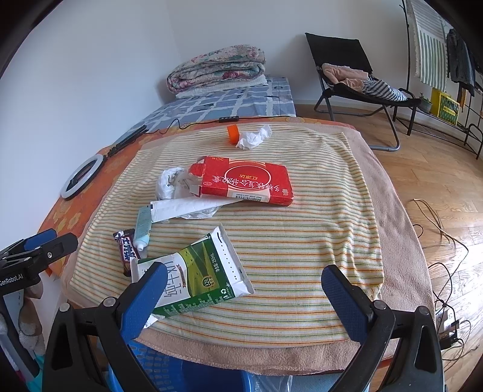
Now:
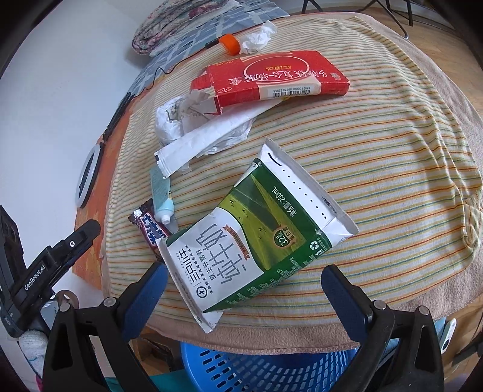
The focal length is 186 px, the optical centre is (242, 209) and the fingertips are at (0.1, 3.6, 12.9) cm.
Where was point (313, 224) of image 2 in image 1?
[226, 280]
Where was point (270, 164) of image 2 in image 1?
[215, 240]
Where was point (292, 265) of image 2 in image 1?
[208, 298]
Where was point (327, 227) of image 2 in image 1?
[235, 284]
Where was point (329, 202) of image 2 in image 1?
[242, 272]
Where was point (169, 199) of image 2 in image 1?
[147, 236]
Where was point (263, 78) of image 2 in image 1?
[234, 183]
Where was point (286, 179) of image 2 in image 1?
[221, 251]
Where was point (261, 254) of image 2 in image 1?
[192, 287]
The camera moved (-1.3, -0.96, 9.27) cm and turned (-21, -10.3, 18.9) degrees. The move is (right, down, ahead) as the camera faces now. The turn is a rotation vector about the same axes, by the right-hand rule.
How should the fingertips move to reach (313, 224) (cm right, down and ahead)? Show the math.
In image 1: (226, 280)
Lens distortion: too large to triangulate
Depth: about 11.1 cm
Right of the camera: about 4.4 cm
Down from the camera: about 1.0 cm
From the fingertips = (right, down, depth) - fingertips = (4.4, 1.0, 11.1) - (0.1, 3.6, 12.9) = (4.3, -2.6, -1.8) cm
If I closed now, would that point be between the fingertips? no
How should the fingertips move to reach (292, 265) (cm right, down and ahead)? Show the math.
In image 1: (208, 298)
Lens distortion: too large to triangulate
Depth: about 11.4 cm
Right of the camera: about 3.3 cm
Down from the camera: about 3.6 cm
From the fingertips = (right, down, depth) - fingertips = (3.3, 3.6, 11.4) - (0.1, 3.6, 12.9) = (3.2, 0.0, -1.5) cm
If I closed now, would that point be between the fingertips? maybe
